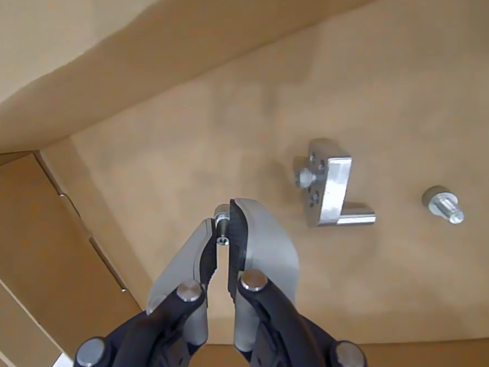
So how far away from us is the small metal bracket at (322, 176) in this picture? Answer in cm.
approx. 11.8 centimeters
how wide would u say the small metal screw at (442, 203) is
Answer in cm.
approx. 1.2 centimeters
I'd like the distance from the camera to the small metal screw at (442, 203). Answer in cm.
approx. 12.2 centimeters
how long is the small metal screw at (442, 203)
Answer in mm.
approx. 20 millimeters
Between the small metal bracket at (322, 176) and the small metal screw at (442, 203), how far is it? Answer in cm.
approx. 5.9 centimeters
